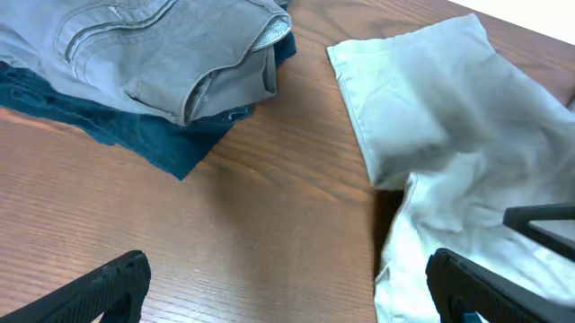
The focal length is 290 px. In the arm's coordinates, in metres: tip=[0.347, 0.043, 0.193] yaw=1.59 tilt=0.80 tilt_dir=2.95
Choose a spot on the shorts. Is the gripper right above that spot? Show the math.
Shorts: pixel (422, 99)
Going straight down, the gripper lands at: (244, 259)
Gap right in the image ≈ 0.219 m
Gap up in the image ≈ 0.204 m
Image right, in the arm's axes = (cos(yaw), sin(yaw)) = (cos(1.59), sin(1.59)) = (-0.019, 1.000)
Image up, in the arm's axes = (-sin(yaw), cos(yaw)) = (-1.000, -0.019)
Move = gap right · image right + gap up · image up = 0.219 · (-0.019, 1.000) + 0.204 · (-1.000, -0.019) = (-0.208, 0.215) m
Goal = tip + move = (0.347, 0.043) + (-0.208, 0.215) = (0.139, 0.258) m
Length of the move = √((-0.208)² + 0.215²) = 0.299 m
Lined up (within 0.02 m)? 0.299 ≥ 0.02, so no
